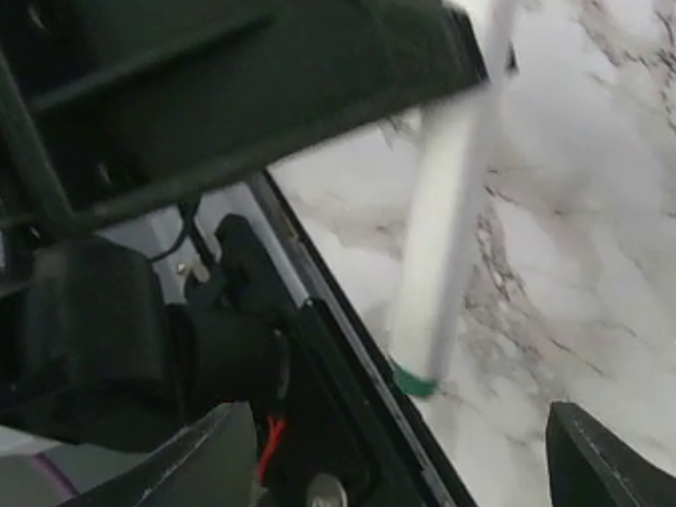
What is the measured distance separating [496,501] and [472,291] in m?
0.091

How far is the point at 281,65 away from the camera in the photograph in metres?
0.140

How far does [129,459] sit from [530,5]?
15.82 inches

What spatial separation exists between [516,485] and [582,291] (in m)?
0.084

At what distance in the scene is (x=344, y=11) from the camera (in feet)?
0.433

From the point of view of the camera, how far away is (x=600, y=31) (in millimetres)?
311

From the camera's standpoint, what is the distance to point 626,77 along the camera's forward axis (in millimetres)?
299

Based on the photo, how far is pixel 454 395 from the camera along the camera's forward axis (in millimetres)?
342

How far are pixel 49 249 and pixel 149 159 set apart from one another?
21.4 cm

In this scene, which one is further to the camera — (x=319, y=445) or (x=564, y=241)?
(x=319, y=445)

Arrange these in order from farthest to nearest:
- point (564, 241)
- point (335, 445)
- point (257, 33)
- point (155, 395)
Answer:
point (335, 445), point (155, 395), point (564, 241), point (257, 33)

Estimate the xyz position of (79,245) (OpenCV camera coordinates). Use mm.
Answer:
(-110, -3, 355)

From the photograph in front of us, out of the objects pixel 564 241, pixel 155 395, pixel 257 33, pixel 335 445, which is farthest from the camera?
pixel 335 445

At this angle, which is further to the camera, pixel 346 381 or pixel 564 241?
pixel 346 381

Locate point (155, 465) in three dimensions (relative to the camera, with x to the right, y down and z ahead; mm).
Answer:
(-25, 30, 111)

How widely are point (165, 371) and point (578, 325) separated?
0.177 meters

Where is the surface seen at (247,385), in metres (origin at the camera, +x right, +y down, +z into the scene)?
(-0.045, 0.067, 0.400)

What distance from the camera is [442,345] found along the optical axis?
0.146m

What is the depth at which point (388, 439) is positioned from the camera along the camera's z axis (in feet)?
1.202

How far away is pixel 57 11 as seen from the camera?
0.155 meters

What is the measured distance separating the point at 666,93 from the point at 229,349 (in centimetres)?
23.3

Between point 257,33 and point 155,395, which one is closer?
point 257,33

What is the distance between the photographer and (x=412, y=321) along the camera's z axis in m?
0.146
